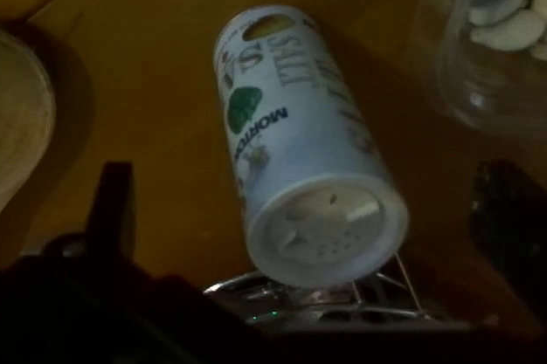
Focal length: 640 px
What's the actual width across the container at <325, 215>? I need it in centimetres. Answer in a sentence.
To fit around the container at <325, 215>, the fingers should spread 3.9 cm.
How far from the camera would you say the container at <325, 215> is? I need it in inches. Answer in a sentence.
In camera coordinates, the container at <325, 215> has a depth of 6.4 in.
